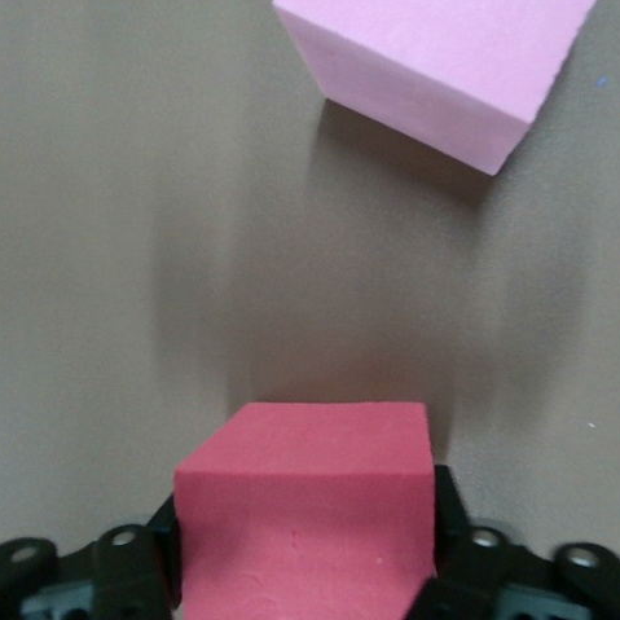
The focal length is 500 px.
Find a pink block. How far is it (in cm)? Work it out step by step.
Location: (306, 500)
Edge pixels: (177, 511), (432, 511)
Size in pixels = 432 - 177 = 255 px
Actual size: about 6.2 cm
Depth = focal length * actual size / size in pixels = 500 * 6.2 / 255 = 12.2 cm
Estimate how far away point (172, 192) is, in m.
0.175
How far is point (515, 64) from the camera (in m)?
0.102
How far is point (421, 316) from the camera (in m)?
0.168
